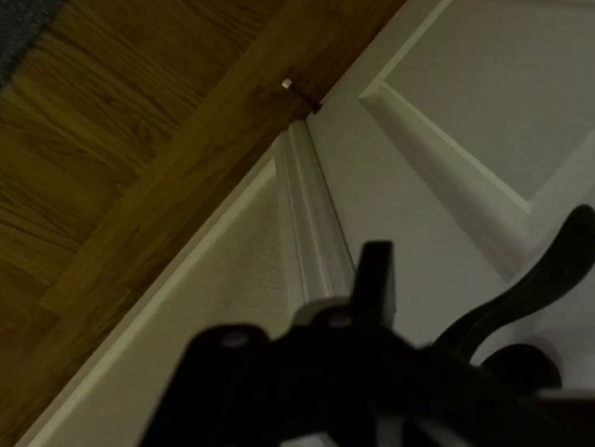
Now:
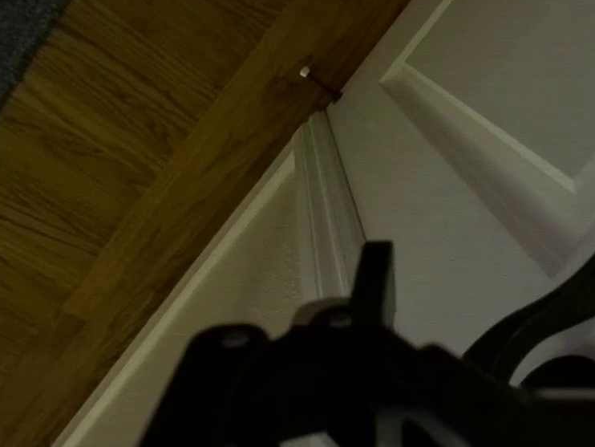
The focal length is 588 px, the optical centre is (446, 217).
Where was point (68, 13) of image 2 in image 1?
[59, 18]
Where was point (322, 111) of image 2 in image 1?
[302, 121]
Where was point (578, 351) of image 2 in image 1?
[525, 341]
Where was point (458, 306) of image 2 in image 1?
[428, 304]
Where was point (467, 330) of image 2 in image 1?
[435, 324]
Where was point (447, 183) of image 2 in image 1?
[421, 197]
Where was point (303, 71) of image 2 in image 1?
[285, 83]
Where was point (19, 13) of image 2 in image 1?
[11, 16]
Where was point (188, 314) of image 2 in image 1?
[168, 310]
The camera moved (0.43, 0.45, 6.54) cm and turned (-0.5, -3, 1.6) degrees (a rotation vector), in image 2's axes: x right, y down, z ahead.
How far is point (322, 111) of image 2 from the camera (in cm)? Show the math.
In image 1: (302, 121)
Lens distortion: small
Corrected for the turn = (302, 121) rotated by (0.5, 3, -1.6) degrees = (331, 120)
Disparity in x = 331 - 322 = 9 px, too small to triangulate
Estimated depth ~ 106.4 cm
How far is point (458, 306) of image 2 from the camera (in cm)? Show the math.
In image 1: (428, 304)
Lens distortion: small
Corrected for the turn = (428, 304) rotated by (0.5, 3, -1.6) degrees = (461, 299)
Disparity in y = 299 - 306 = -7 px, too small to triangulate
Estimated depth ~ 35.6 cm
